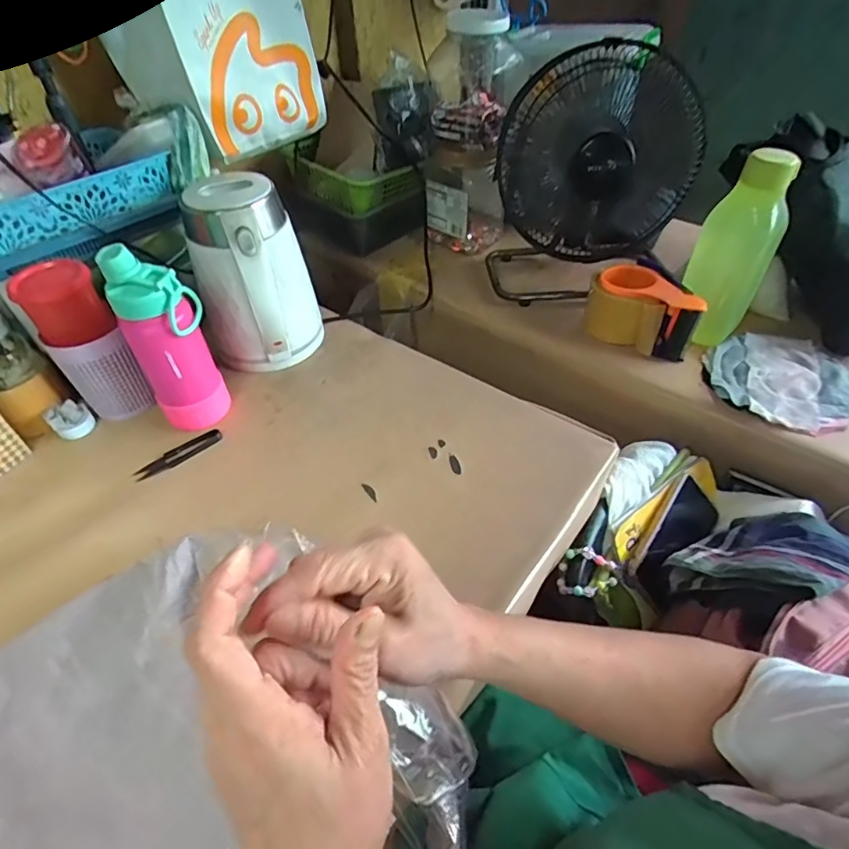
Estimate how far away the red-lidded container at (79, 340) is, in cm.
59.9
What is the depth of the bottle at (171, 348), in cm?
57.0
